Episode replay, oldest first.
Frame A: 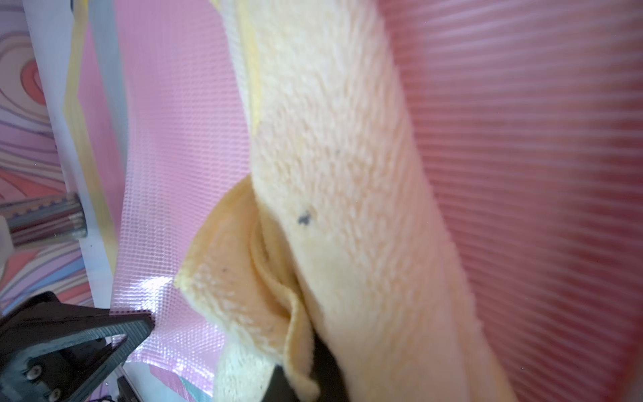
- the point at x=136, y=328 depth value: 16.6 centimetres
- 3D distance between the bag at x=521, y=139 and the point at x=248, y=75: 7.0 centimetres
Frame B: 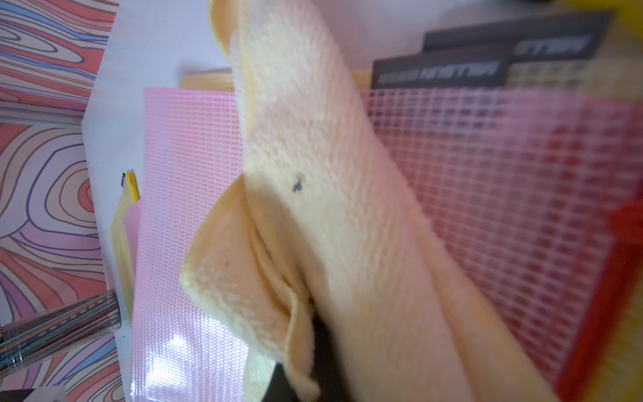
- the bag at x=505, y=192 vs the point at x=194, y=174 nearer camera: The bag at x=505, y=192
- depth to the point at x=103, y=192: 45.8 centimetres
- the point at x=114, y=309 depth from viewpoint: 48.0 centimetres
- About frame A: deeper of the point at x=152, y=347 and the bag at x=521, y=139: The point at x=152, y=347
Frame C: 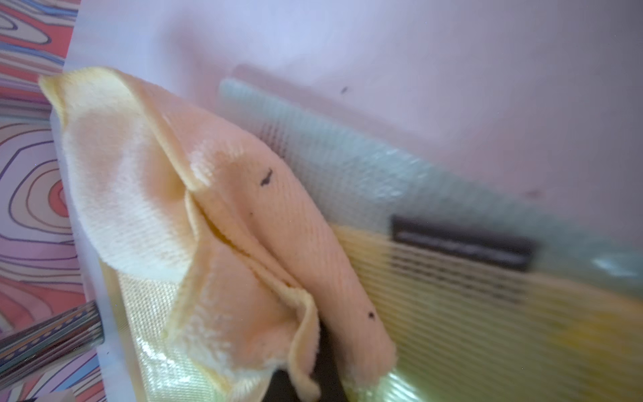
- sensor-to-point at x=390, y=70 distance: 7.2 centimetres
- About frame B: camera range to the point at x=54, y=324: 41.9 centimetres
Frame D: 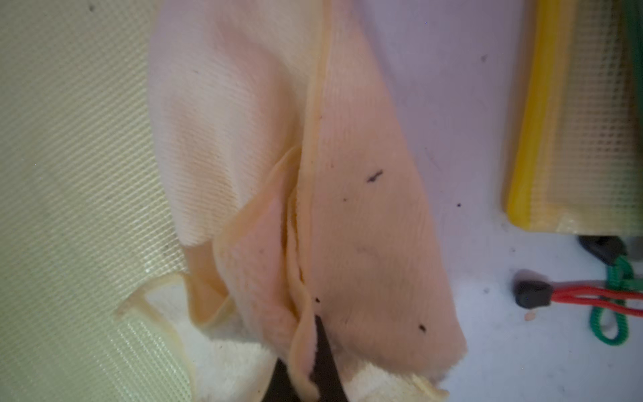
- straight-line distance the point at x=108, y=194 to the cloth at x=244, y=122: 8.1 centimetres
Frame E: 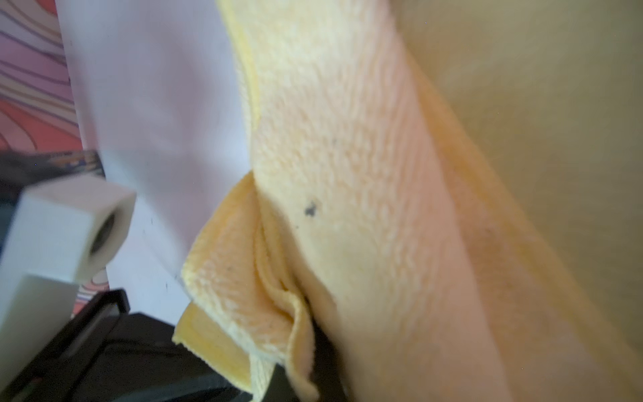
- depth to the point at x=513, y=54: 5.0 centimetres
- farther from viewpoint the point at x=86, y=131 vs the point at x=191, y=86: The point at x=86, y=131
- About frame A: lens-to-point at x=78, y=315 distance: 16.2 centimetres
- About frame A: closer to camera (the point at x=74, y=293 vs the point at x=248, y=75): The point at x=248, y=75
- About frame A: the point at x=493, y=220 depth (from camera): 5.9 centimetres
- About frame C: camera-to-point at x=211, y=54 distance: 12.1 centimetres
